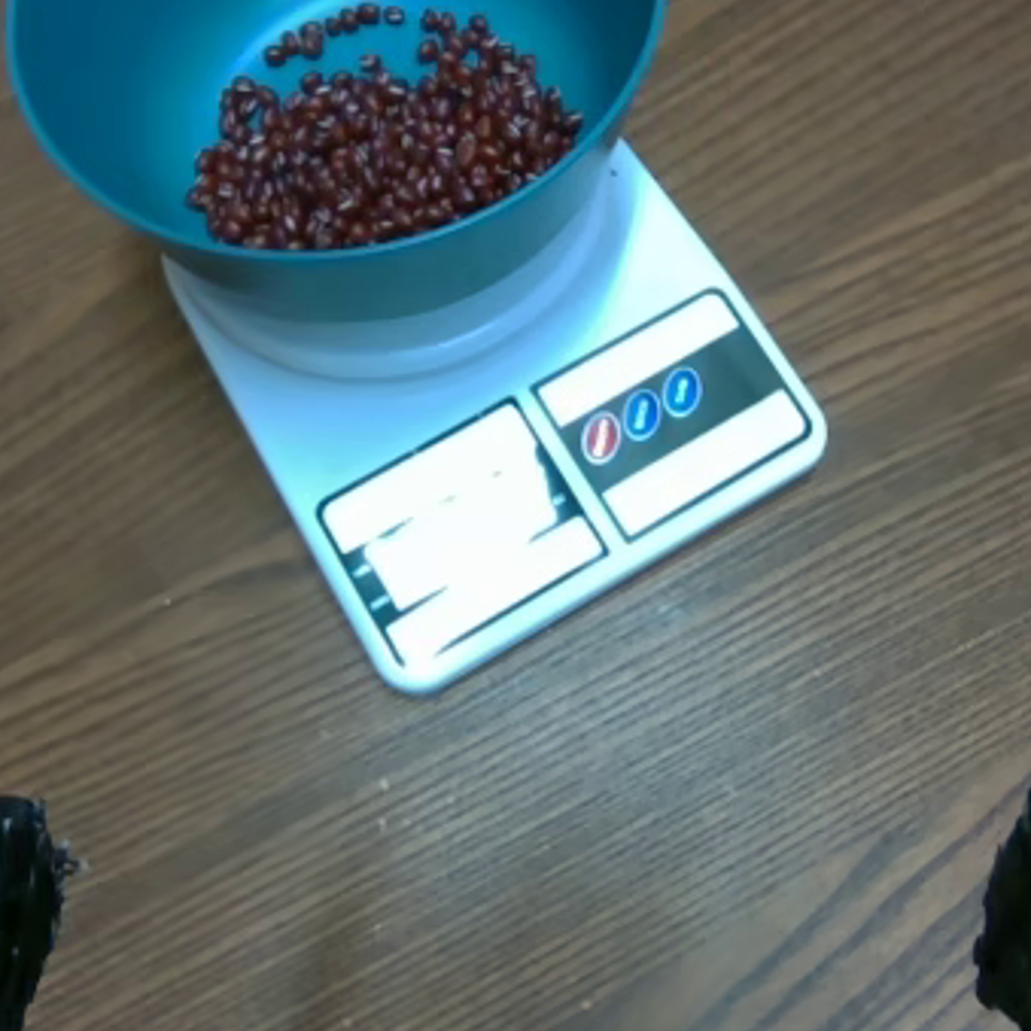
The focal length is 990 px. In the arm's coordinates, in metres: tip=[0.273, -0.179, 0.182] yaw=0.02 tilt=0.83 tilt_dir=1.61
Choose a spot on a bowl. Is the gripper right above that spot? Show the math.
Bowl: at (141, 31)
Spot straight below the gripper: (551, 878)
Error right in the image ≈ -0.119 m
Error up in the image ≈ 0.230 m
Image right, in the arm's axes = (cos(yaw), sin(yaw)) = (cos(0.02), sin(0.02)) = (1.000, 0.020)
Image up, in the arm's axes = (-sin(yaw), cos(yaw)) = (-0.020, 1.000)
Move = error right × image right + error up × image up = -0.119 × (1.000, 0.020) + 0.230 × (-0.020, 1.000) = (-0.124, 0.228) m
Target = tip + move = (0.273, -0.179) + (-0.124, 0.228) = (0.149, 0.049) m
Distance to move = √((-0.124)² + 0.228²) = 0.260 m
Lined up (within 0.02 m)? 0.260 ≥ 0.02, so no
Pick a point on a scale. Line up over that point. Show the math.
Scale: at (506, 454)
Spot straight below the gripper: (551, 878)
Error right in the image ≈ -0.013 m
Error up in the image ≈ 0.117 m
Image right, in the arm's axes = (cos(yaw), sin(yaw)) = (cos(0.02), sin(0.02)) = (1.000, 0.020)
Image up, in the arm's axes = (-sin(yaw), cos(yaw)) = (-0.020, 1.000)
Move = error right × image right + error up × image up = -0.013 × (1.000, 0.020) + 0.117 × (-0.020, 1.000) = (-0.015, 0.117) m
Target = tip + move = (0.273, -0.179) + (-0.015, 0.117) = (0.258, -0.062) m
Distance to move = √((-0.015)² + 0.117²) = 0.118 m
Lined up to begin with (within 0.02 m)? 0.118 ≥ 0.02, so no
